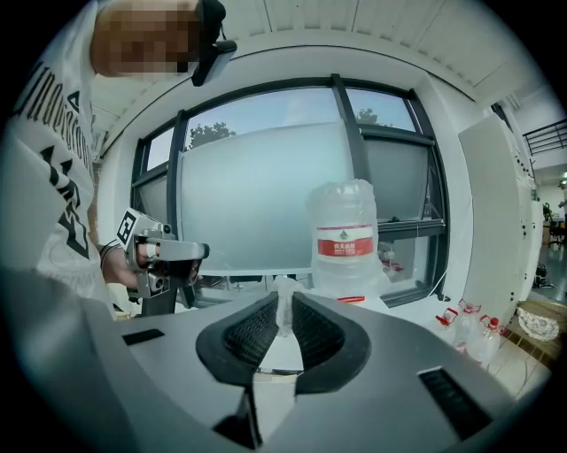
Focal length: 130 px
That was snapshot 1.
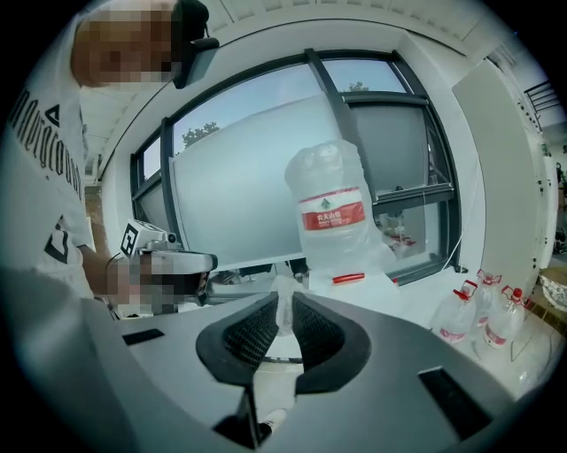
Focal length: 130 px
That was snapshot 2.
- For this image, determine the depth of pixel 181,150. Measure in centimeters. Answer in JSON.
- {"value_cm": 110.8}
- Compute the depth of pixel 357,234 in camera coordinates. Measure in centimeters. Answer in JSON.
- {"value_cm": 34.8}
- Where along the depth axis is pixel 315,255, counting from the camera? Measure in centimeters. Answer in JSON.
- {"value_cm": 43.9}
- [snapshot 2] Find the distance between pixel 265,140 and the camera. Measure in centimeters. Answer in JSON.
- {"value_cm": 93.0}
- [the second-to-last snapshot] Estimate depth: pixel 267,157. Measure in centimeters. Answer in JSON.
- {"value_cm": 101.8}
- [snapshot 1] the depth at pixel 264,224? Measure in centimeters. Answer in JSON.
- {"value_cm": 105.4}
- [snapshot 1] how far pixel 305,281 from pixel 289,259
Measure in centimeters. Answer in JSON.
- {"value_cm": 28.0}
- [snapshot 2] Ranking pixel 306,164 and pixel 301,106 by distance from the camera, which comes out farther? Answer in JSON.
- {"value": "pixel 301,106"}
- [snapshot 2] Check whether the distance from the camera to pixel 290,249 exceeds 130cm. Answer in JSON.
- {"value": false}
